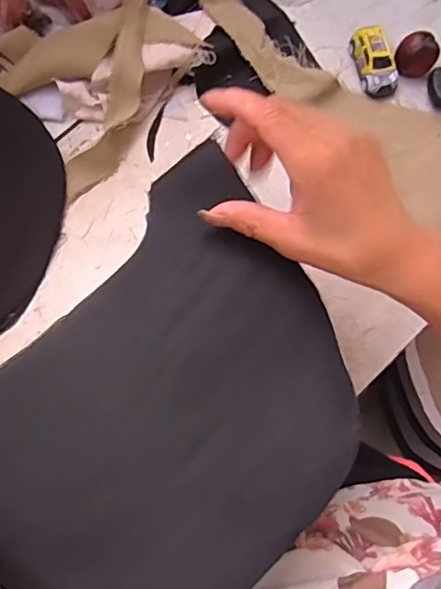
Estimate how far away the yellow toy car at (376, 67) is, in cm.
48.4
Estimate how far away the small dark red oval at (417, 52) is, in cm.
48.4
